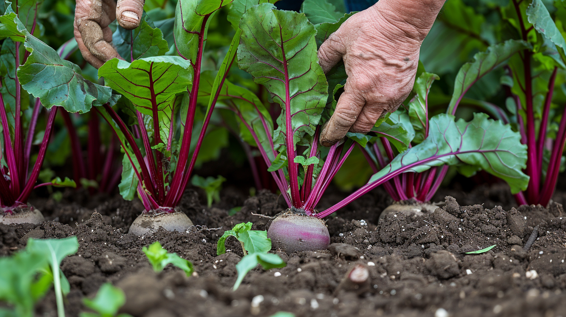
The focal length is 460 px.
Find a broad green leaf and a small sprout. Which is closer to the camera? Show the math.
Broad green leaf: at (466, 150), depth ≈ 55.1 cm
Small sprout: at (245, 239), depth ≈ 43.9 cm
Compare the depths: 43.9 < 55.1
Closer: small sprout
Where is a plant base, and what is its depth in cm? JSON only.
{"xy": [159, 221], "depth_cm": 49.7}
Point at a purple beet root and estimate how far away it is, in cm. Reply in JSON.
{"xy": [298, 232], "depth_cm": 46.5}
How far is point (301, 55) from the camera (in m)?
0.475
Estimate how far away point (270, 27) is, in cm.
46.0
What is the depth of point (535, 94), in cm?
65.3
